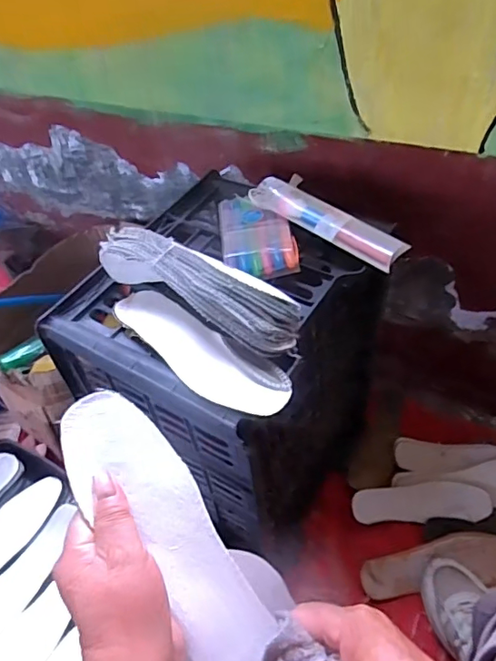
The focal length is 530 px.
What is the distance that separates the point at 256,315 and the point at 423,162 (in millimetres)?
373

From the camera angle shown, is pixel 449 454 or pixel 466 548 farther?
pixel 449 454

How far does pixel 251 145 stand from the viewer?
2.624 feet

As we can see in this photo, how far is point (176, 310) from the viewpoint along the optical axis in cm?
56.0

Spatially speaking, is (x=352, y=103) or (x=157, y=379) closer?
(x=157, y=379)

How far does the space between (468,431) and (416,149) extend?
54.4 centimetres

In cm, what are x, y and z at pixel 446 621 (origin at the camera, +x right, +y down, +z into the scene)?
(27.1, 39.7, 72.4)

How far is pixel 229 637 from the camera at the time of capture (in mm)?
333

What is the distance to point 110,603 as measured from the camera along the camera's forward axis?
0.289 meters

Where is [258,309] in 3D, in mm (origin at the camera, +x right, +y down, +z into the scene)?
(10, -20, 489)

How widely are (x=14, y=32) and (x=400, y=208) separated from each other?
3.915 ft

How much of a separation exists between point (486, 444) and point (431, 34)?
0.655 metres

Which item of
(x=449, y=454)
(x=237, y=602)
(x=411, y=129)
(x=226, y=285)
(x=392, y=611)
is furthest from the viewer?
(x=449, y=454)

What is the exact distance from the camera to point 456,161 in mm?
681

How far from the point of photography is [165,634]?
0.299m

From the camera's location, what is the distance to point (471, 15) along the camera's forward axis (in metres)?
0.562

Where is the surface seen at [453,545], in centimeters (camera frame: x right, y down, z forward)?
(30.6, 32.0, 79.0)

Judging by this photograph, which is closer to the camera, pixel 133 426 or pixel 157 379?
pixel 133 426

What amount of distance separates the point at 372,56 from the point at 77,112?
1.706 feet

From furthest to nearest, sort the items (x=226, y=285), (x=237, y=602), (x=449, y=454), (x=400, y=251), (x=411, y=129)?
(x=449, y=454) → (x=411, y=129) → (x=400, y=251) → (x=226, y=285) → (x=237, y=602)

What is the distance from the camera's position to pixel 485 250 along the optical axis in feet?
2.462

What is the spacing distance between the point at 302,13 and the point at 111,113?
0.364 m

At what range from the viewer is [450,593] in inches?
29.04
